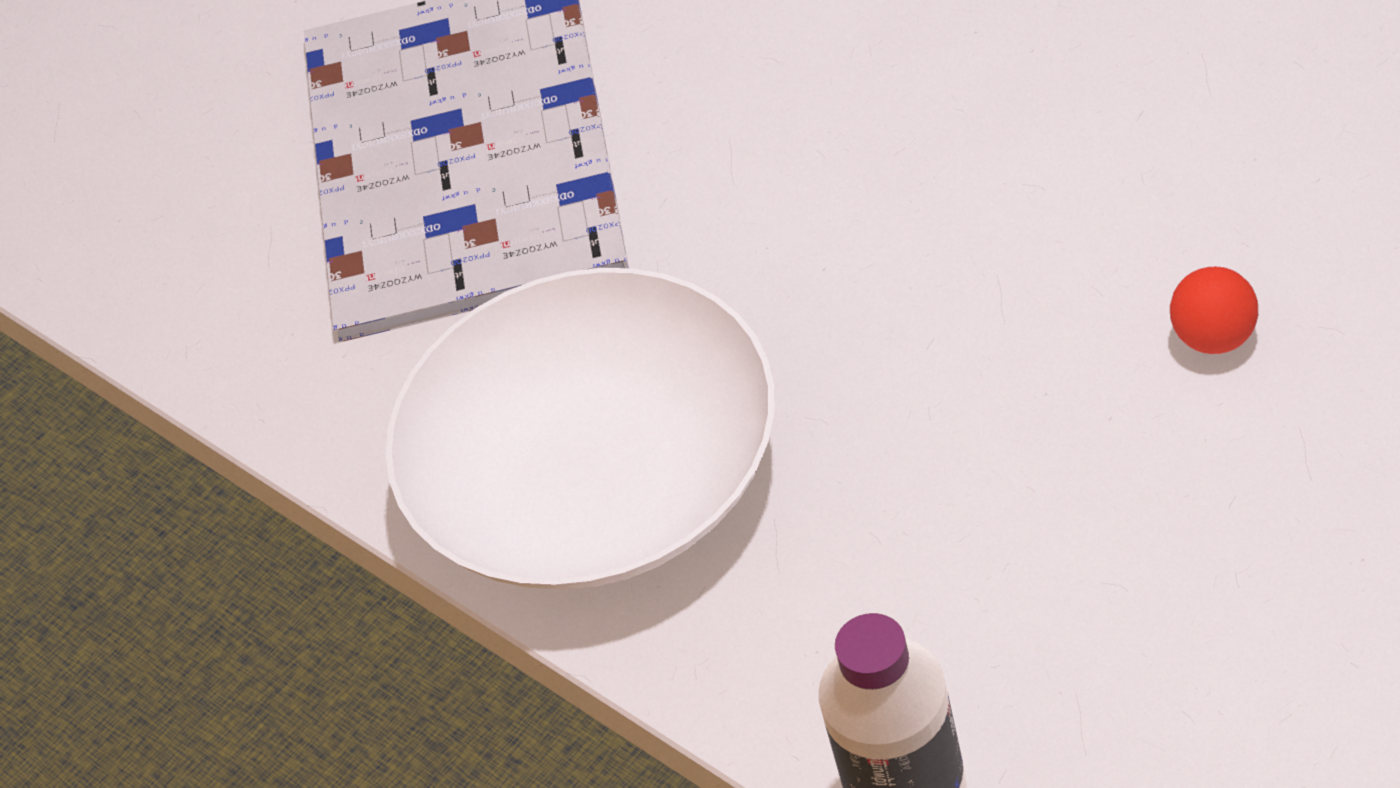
### Need depth of the bottle at x=888, y=710 from the camera.
(A) 0.6 m (B) 1.3 m (C) 0.3 m
(B)

### what depth is the book at x=456, y=157 at
(A) 7.3 m (B) 1.6 m (C) 15.4 m (D) 3.5 m
(B)

### camera to the spot at x=731, y=319 distance pls
(A) 1.5 m (B) 3.5 m (C) 2.3 m
(A)

### If you stretched a string from the ball at x=1214, y=310 straight to the bowl at x=581, y=428, how long would it be?
(A) 0.7 m (B) 0.3 m
(B)

